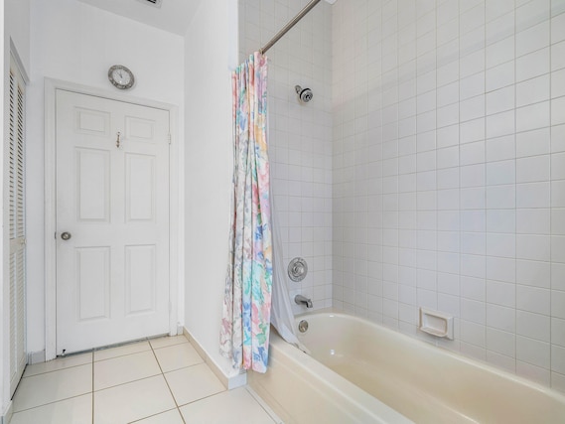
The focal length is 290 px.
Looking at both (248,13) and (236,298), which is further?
(248,13)

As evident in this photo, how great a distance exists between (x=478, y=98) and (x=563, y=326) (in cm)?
108

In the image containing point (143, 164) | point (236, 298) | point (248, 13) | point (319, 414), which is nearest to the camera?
point (319, 414)

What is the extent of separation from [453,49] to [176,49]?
214 centimetres

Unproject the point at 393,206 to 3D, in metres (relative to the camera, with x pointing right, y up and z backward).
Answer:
(0.72, 0.04, -1.88)

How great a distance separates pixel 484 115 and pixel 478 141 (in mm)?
126

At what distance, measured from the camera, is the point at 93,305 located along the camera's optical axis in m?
2.14

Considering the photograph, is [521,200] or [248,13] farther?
[248,13]

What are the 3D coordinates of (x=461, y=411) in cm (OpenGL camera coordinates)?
(87, -97, -142)

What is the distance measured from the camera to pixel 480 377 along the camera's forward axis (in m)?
1.39

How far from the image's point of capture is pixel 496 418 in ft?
4.30

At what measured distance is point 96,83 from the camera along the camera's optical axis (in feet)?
7.07

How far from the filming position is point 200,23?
2.13 metres

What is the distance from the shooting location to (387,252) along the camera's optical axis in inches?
75.2

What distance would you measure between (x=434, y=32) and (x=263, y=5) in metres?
1.15

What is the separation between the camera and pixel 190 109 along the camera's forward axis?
92.9 inches

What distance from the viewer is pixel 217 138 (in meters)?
1.85

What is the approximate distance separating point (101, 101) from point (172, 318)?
1.84 metres

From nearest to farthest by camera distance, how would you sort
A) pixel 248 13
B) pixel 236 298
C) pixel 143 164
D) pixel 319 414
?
pixel 319 414, pixel 236 298, pixel 248 13, pixel 143 164

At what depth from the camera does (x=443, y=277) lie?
1.61 metres

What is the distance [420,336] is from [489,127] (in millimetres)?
1191

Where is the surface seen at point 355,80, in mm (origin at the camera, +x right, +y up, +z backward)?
(540, 969, -2137)

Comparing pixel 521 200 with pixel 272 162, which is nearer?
pixel 521 200
